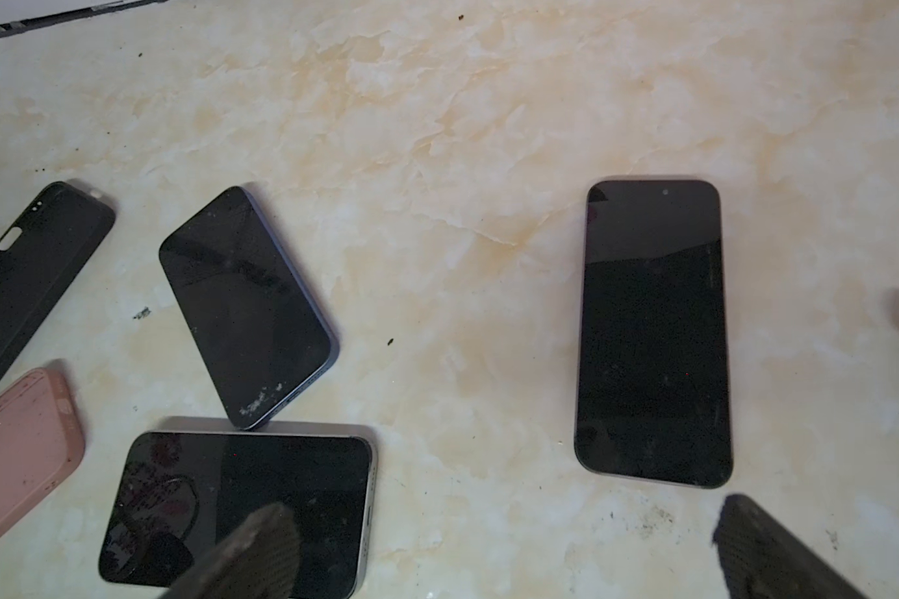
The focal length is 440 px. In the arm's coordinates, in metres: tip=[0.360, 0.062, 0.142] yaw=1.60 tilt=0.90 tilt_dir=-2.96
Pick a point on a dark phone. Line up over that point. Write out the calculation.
Dark phone: at (653, 333)
Going straight down, the gripper lands at: (550, 500)
Error right in the image: about 0.056 m
Error up in the image: about 0.071 m
Image right, in the arm's axes = (cos(yaw), sin(yaw)) = (cos(1.60), sin(1.60)) = (-0.029, 1.000)
Image up, in the arm's axes = (-sin(yaw), cos(yaw)) = (-1.000, -0.029)
Move = error right * image right + error up * image up = 0.056 * (-0.029, 1.000) + 0.071 * (-1.000, -0.029) = (-0.073, 0.054) m
Goal = tip + move = (0.360, 0.062) + (-0.073, 0.054) = (0.287, 0.116) m
Distance to move = sqrt((-0.073)^2 + 0.054^2) = 0.091 m
Already lined up (within 0.02 m)? 0.091 >= 0.02, so no
